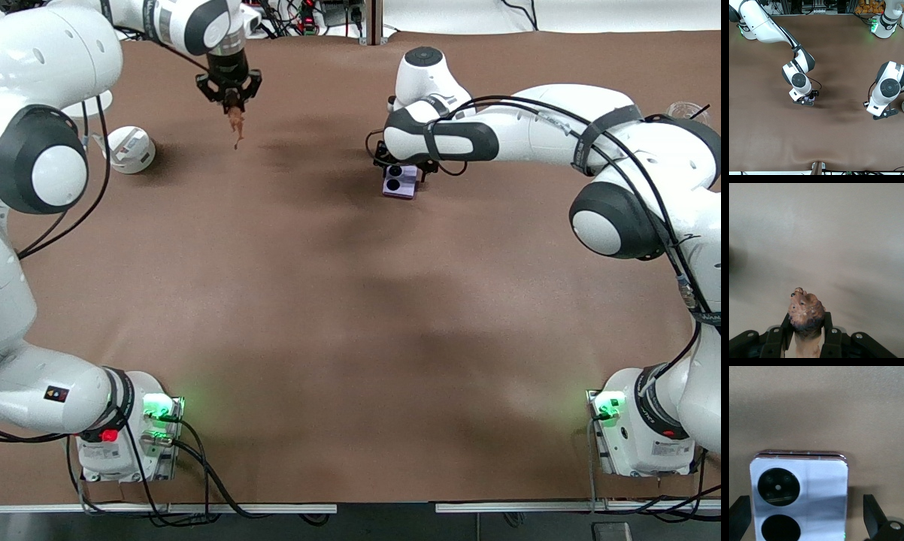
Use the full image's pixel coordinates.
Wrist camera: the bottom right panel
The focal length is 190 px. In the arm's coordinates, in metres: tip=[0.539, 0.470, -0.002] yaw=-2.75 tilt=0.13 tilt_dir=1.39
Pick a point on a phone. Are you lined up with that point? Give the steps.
Phone: at (801, 489)
Going straight down, the gripper lands at: (807, 498)
Error right in the image ~ -0.001 m
Error up in the image ~ 0.022 m
Image right, in the arm's axes = (cos(yaw), sin(yaw)) = (cos(-2.75), sin(-2.75)) = (-0.924, -0.382)
Image up, in the arm's axes = (-sin(yaw), cos(yaw)) = (0.382, -0.924)
Move = error right * image right + error up * image up = -0.001 * (-0.924, -0.382) + 0.022 * (0.382, -0.924) = (0.009, -0.020) m
New position = tip + move = (0.539, 0.470) + (0.009, -0.020) = (0.548, 0.450) m
Length of the move = sqrt(0.009**2 + (-0.020)**2) = 0.022 m
Lined up (within 0.02 m)? 0.022 >= 0.02, so no
